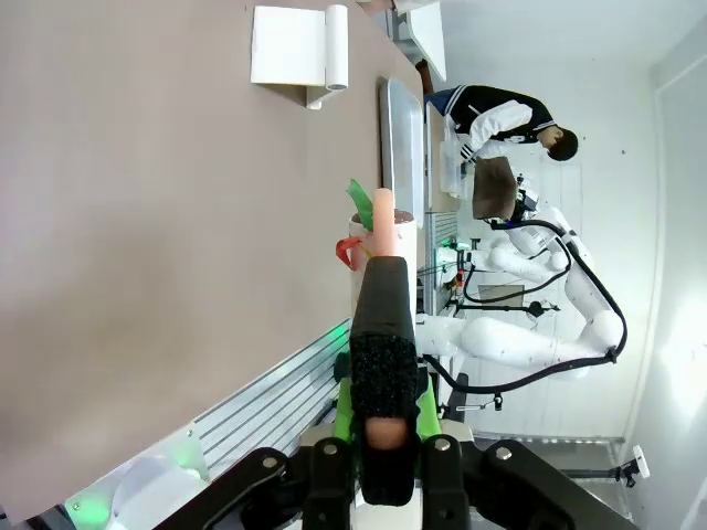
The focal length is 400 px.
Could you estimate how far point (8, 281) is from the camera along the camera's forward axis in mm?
185

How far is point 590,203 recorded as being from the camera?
128.59 inches

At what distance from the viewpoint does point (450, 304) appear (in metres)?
2.616

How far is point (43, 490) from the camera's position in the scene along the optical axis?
7.51 inches

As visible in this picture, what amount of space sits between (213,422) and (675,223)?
3.666 metres

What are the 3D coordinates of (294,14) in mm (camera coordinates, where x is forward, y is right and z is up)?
(404, -70, 302)

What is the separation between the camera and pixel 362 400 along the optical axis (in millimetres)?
113

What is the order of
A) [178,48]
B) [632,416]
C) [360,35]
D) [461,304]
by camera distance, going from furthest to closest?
1. [632,416]
2. [461,304]
3. [360,35]
4. [178,48]

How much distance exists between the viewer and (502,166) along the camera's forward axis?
0.948 m

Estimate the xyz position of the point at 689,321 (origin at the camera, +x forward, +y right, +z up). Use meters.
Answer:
(2.270, 2.563, -0.386)

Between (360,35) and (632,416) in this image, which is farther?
(632,416)

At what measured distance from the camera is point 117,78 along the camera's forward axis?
249mm

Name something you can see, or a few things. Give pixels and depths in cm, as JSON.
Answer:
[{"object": "white roll", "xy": [337, 50], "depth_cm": 41.3}, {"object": "table", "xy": [166, 220], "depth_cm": 31.6}]

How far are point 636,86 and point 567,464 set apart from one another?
3.777 metres

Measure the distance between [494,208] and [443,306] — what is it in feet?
5.179

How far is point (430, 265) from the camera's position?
2.140 meters

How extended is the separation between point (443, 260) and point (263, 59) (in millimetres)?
1845

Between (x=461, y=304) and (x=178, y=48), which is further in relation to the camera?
(x=461, y=304)
